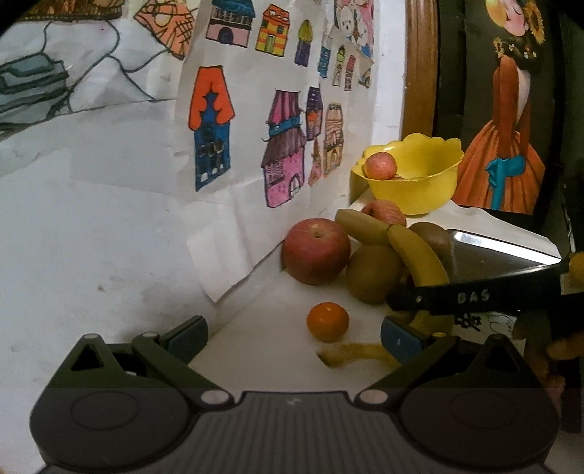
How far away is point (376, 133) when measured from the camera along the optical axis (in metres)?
0.595

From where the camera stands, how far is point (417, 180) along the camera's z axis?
0.377m

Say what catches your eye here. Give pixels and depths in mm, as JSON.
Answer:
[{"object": "painting", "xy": [507, 120], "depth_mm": 672}, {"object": "white wall", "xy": [91, 226], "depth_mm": 100}]

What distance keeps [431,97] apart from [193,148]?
1.972ft

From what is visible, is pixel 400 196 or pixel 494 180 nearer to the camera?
pixel 400 196

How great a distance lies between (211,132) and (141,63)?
68 millimetres

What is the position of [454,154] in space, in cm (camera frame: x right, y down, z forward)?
(29.9, -18.4, 41.5)

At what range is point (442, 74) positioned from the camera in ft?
1.985

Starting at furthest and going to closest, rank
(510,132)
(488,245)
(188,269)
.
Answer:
(510,132)
(488,245)
(188,269)

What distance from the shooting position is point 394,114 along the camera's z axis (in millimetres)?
559

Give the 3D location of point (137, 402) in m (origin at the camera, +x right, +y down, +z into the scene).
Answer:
(-0.038, 0.036, 0.050)

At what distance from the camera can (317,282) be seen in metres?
0.264

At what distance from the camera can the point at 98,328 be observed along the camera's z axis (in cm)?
11.3

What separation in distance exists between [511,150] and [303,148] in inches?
38.78

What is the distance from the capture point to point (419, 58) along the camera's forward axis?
46.0cm

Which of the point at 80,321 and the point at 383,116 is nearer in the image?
the point at 80,321

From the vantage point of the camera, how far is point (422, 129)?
54.3cm

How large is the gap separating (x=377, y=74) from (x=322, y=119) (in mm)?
383
